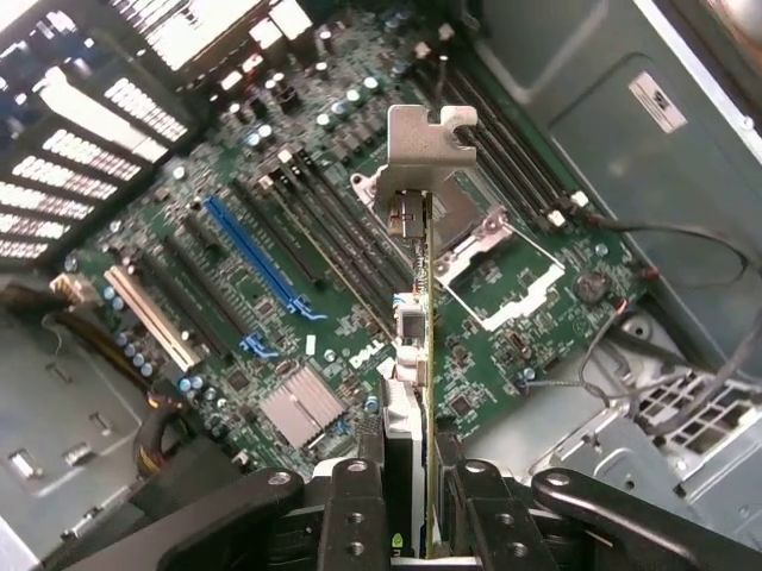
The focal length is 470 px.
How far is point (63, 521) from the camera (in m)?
0.206
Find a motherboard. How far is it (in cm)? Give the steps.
Location: (250, 280)
Edge pixels: (224, 109), (479, 426)
Size in pixels = √((479 − 224)² + (426 − 109)²) = 407 px
Actual size ≈ 28.5 cm
Distance = focal length × actual size ÷ size in pixels = 470 × 28.5 ÷ 407 = 32.9 cm
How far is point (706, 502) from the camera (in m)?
0.255
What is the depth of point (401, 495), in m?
0.128
